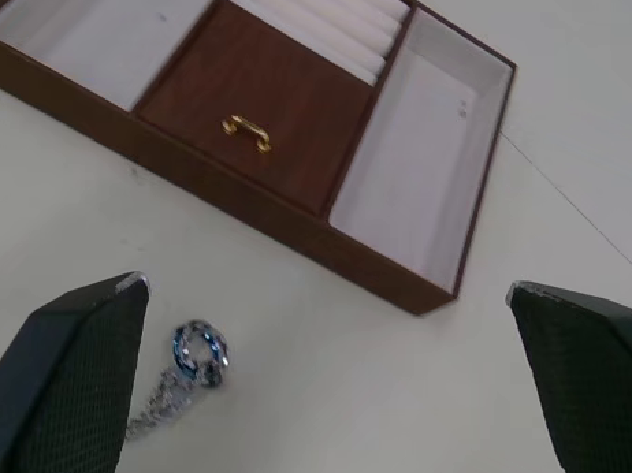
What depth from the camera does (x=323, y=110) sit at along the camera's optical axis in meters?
0.229

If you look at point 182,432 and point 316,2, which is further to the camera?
point 316,2

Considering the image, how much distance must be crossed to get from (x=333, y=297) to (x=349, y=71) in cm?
10.2

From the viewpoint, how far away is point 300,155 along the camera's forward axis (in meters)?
0.216

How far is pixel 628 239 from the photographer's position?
0.321 metres

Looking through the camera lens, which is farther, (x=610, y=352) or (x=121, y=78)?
(x=121, y=78)

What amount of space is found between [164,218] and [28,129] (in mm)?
63

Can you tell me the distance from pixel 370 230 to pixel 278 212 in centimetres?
5.6

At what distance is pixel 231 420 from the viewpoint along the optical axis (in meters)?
0.190

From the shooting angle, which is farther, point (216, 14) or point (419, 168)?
point (419, 168)

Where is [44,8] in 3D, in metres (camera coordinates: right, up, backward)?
(-0.113, 0.095, -0.219)

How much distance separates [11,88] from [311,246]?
134mm

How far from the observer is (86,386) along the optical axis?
0.069 meters

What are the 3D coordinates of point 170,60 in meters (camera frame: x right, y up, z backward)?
(-0.056, 0.067, -0.205)

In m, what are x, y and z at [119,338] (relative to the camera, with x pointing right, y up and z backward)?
(-0.032, -0.016, -0.084)

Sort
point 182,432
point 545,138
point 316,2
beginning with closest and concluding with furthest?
1. point 182,432
2. point 316,2
3. point 545,138

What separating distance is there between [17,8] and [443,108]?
212 mm

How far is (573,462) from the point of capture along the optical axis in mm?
82

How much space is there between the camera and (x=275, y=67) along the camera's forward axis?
0.749 feet

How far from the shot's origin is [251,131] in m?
0.207

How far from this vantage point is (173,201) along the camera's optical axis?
0.715 feet

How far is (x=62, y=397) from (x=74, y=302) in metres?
0.018

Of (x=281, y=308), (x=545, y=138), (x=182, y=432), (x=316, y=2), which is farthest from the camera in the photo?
(x=545, y=138)
